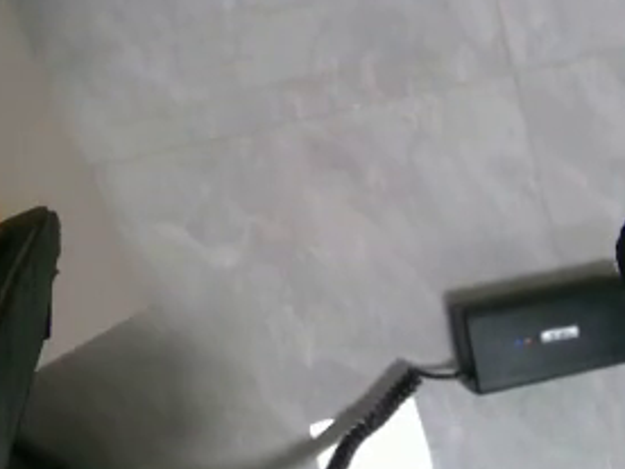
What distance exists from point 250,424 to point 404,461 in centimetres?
17.5

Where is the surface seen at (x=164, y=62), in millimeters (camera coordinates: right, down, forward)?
(-161, -186, 798)

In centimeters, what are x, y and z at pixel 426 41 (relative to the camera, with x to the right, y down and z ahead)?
(12.5, -21.3, 83.0)

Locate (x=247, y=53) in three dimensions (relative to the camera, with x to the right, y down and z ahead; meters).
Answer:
(-0.071, -0.197, 0.809)

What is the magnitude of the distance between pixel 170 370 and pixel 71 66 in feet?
1.121

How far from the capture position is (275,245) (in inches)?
31.59

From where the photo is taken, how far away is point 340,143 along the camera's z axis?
32.07 inches

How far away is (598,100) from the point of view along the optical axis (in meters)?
0.846

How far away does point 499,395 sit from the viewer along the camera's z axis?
0.825m

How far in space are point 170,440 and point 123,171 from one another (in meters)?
0.293

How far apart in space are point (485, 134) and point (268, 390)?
37.0 centimetres

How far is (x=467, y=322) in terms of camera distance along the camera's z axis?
0.778 meters

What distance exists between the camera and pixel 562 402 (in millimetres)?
832

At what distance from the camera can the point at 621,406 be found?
0.841 m

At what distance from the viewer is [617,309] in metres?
0.790

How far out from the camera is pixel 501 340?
77.3 centimetres

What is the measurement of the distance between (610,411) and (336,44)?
51.3 cm

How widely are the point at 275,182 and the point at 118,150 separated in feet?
0.559
